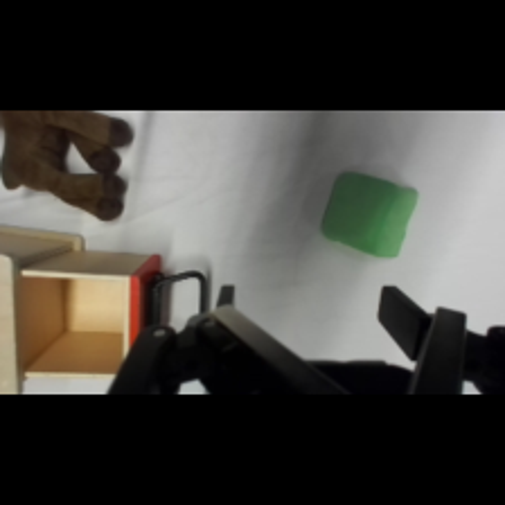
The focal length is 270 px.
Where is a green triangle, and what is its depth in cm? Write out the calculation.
Pixel: (368, 213)
Edge pixels: (328, 200), (407, 227)
Size in the image = sqrt((407 - 328)**2 + (227 - 200)**2) = 83 px
Actual size ~ 9.6 cm
Depth = focal length * actual size / size in the image = 270 * 9.6 / 83 = 31.2 cm
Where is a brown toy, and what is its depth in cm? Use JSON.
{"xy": [39, 154], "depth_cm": 28.3}
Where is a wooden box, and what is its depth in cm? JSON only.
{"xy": [71, 316], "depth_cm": 35.4}
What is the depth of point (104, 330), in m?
0.359
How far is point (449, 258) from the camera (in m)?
0.344
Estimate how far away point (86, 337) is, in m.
0.346
